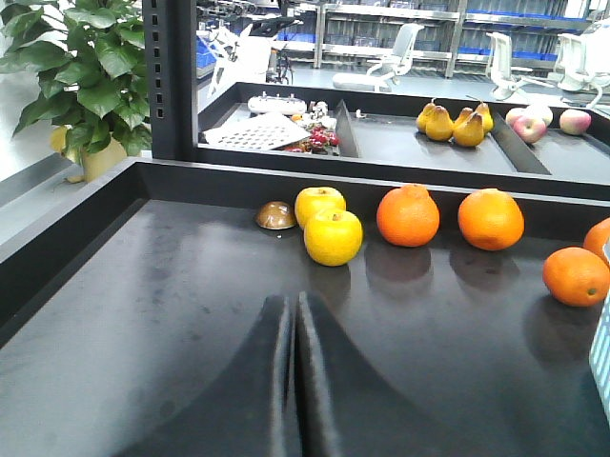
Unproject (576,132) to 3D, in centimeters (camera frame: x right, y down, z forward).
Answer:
(89.9, -24.5, 149.0)

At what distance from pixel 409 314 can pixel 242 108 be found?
3.693ft

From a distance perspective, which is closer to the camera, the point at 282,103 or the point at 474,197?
the point at 474,197

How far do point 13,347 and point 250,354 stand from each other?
497 millimetres

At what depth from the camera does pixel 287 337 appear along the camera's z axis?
3.70 inches

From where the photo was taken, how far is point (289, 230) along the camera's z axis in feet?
2.55

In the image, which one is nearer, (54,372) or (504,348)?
(54,372)

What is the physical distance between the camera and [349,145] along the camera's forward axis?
3.713 feet

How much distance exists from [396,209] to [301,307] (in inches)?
25.23

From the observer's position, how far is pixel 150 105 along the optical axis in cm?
82.9

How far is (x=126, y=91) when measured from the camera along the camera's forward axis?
2278 millimetres

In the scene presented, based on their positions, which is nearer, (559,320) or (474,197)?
(559,320)

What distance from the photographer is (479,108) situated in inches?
54.70

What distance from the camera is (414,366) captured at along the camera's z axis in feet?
1.65

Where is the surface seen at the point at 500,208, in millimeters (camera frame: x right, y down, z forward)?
(318, -2, 714)

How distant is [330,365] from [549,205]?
0.81 m

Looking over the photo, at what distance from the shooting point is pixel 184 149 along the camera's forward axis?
885mm

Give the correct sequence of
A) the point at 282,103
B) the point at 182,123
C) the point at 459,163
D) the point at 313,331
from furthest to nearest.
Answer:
1. the point at 282,103
2. the point at 459,163
3. the point at 182,123
4. the point at 313,331

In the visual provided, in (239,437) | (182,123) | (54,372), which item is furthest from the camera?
(182,123)

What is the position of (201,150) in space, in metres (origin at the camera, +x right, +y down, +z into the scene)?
(-0.175, -0.116, 0.920)

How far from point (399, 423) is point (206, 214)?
30.00 inches

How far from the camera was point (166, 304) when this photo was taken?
569 mm

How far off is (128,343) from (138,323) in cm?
3.4
